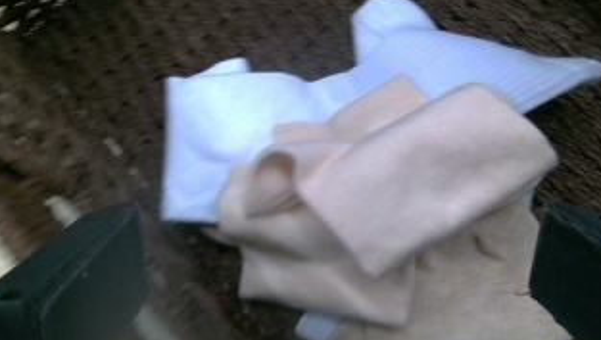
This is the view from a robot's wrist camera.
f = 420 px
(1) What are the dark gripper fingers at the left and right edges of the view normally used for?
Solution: They are normally used for grasping and holding objects.
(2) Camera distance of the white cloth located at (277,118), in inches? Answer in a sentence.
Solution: It's about 8.2 inches away.
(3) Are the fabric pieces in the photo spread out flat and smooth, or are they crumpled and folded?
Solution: The fabric pieces are crumpled and loosely folded over one another.
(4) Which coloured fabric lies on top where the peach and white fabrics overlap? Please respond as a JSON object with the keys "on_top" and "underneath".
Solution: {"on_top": "peach fabric", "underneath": "white fabric"}
